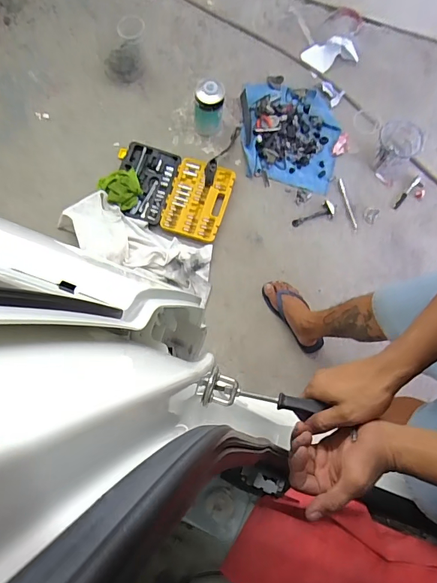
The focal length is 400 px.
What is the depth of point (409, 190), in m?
1.379
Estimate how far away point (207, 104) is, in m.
1.324
